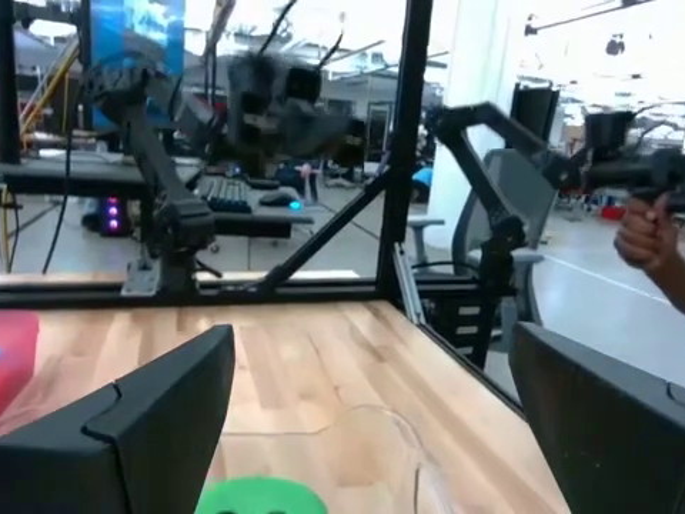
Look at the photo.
Prompt: How far apart are point 552,399 and point 414,103 in real space, point to point? Use centimeters.
Response: about 75.2 cm

Prompt: distance from camera to point 414,103? Use centimeters.
Response: about 78.1 cm

Prompt: Which object, point 634,56 or point 306,309, has more distance to the camera?
Response: point 634,56

Prompt: In the actual world, point 634,56 is how far from point 306,309? Use centimeters.
Response: about 516.6 cm

